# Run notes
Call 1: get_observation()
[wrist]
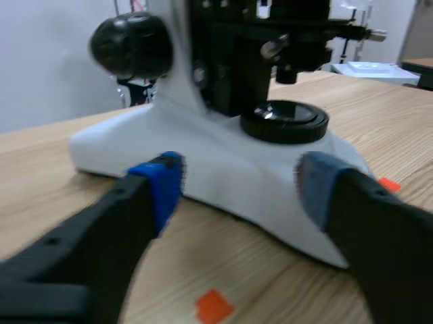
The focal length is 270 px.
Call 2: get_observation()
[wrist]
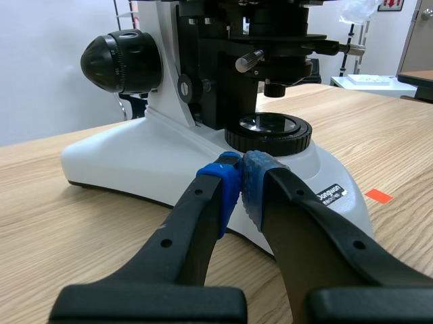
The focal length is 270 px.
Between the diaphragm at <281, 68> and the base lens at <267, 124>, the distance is 44 mm.
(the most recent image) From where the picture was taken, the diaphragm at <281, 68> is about 163 mm away.
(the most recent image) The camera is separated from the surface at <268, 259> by 194 mm.
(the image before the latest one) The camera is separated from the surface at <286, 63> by 161 mm.
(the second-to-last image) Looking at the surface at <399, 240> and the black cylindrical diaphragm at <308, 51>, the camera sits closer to the surface at <399, 240>.
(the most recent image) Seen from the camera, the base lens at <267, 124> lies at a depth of 195 mm.
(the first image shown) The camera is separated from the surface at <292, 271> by 177 mm.
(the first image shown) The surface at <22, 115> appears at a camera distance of 1060 mm.
